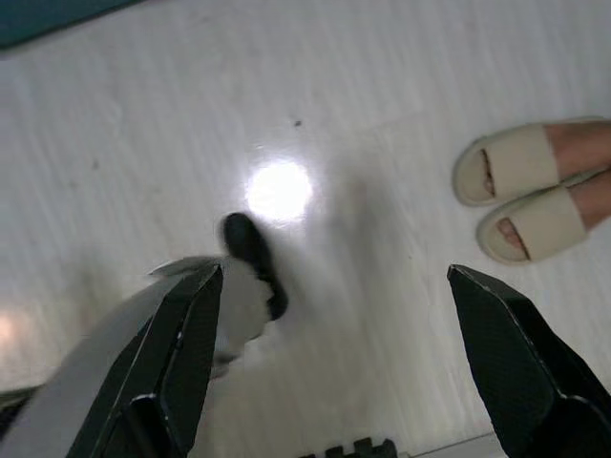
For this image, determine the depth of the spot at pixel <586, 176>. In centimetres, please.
Maybe 57 centimetres.
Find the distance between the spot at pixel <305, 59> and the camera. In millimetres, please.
The depth is 597 millimetres.
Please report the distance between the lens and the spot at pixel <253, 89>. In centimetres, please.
Estimated at 60 centimetres.
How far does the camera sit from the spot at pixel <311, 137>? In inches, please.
Depth: 24 inches.
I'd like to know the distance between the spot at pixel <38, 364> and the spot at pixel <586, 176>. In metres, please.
Just about 0.96 metres.
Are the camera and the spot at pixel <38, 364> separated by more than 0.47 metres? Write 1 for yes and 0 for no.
1
